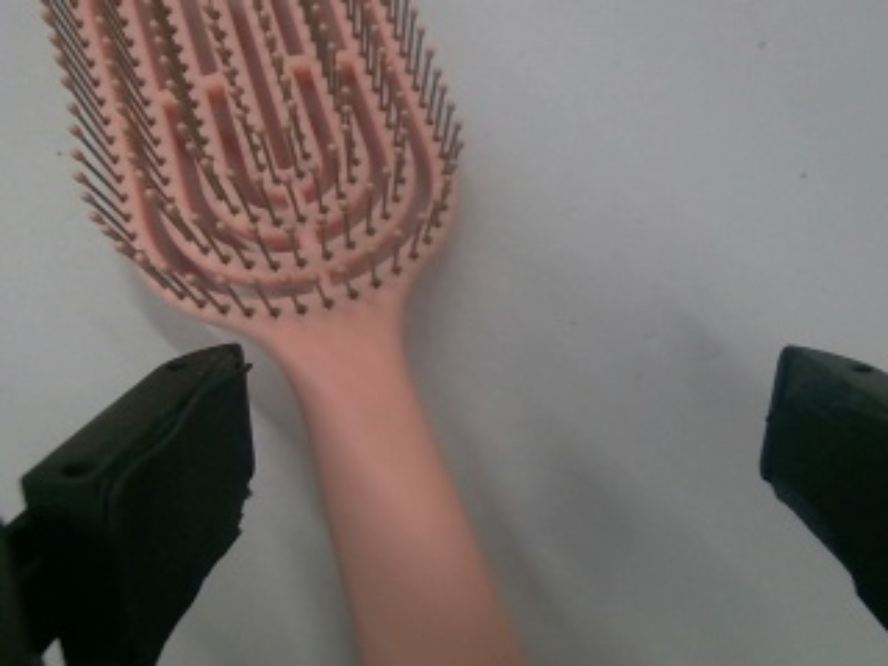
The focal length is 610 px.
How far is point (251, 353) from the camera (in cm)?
13.2
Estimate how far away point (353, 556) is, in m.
0.10
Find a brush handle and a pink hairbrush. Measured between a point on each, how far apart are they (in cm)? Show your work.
Brush handle: pixel (428, 611), depth: about 10.1 cm
Pink hairbrush: pixel (265, 131), depth: about 11.7 cm
Gap across the image: about 9.2 cm
Depth gap = 11.7 - 10.1 = 1.6 cm
Distance = sqrt(gap across the image^2 + depth gap^2) = sqrt(9.2^2 + 1.6^2) = 9.3 cm
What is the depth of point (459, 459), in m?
0.13
